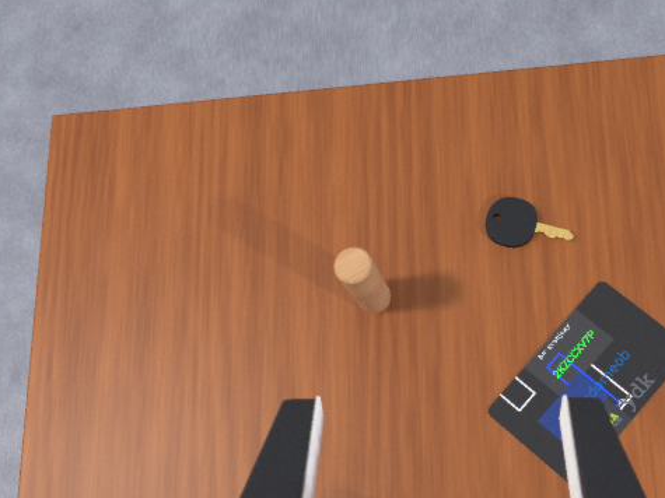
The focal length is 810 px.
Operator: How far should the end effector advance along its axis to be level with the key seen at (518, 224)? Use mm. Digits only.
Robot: 235
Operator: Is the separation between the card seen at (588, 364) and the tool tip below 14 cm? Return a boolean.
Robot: False
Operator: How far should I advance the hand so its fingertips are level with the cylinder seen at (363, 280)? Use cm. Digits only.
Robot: 18
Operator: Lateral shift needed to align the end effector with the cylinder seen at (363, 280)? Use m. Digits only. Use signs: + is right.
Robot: -0.03
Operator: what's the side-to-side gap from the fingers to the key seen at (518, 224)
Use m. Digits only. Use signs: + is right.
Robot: 0.04
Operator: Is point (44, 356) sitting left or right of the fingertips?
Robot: left
